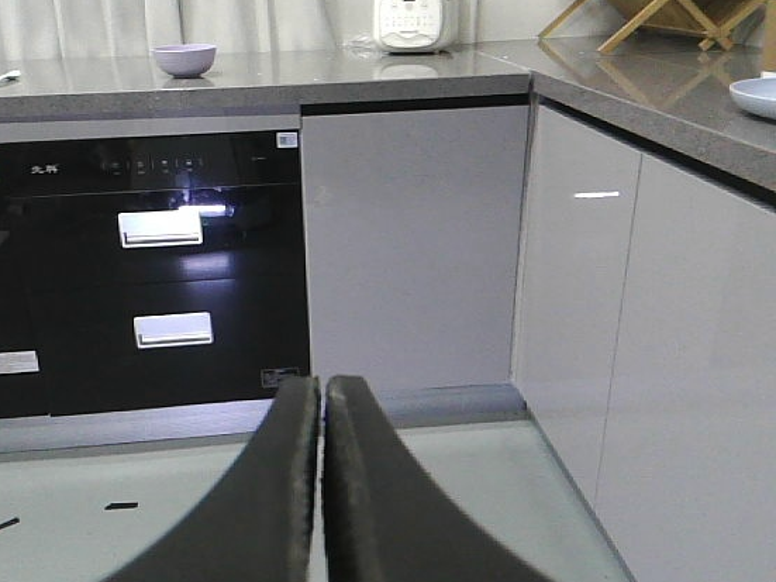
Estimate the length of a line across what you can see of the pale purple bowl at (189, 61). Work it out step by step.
Actual size ≈ 11.5 cm
Endpoints: (155, 61), (213, 61)
Apparent size = 213 − 155 = 58 px
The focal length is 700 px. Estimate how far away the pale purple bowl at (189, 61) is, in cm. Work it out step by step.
Depth = focal length × actual size / apparent size = 700 × 11.5 / 58 = 138.8 cm
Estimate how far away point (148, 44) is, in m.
1.902
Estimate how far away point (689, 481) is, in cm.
92.1
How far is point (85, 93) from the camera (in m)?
1.296
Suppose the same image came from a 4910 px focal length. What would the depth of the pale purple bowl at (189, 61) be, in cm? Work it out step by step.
Depth = focal length × actual size / apparent size = 4910 × 11.5 / 58 = 973.5 cm
